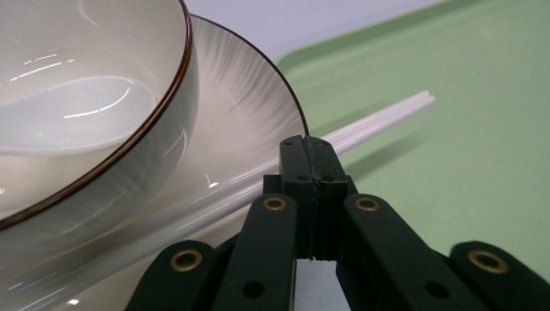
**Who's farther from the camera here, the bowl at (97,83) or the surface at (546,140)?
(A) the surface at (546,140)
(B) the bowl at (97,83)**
(A) the surface at (546,140)

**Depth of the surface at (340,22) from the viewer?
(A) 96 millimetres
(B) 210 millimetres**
(B) 210 millimetres

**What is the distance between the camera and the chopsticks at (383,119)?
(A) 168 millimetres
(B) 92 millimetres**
(A) 168 millimetres

